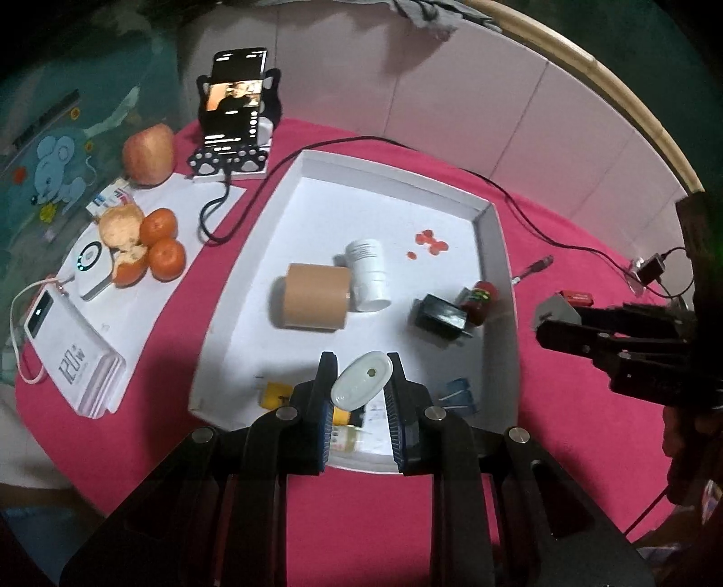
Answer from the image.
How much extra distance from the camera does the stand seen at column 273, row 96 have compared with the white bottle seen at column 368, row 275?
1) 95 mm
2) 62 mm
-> 2)
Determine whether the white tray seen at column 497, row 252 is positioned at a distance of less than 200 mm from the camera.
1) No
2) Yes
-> 1)
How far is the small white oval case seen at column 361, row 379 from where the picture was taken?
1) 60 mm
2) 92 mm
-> 2)
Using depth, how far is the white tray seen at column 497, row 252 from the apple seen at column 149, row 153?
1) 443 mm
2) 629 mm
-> 1)
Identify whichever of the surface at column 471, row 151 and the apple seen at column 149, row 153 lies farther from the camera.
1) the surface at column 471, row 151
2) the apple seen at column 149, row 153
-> 1)
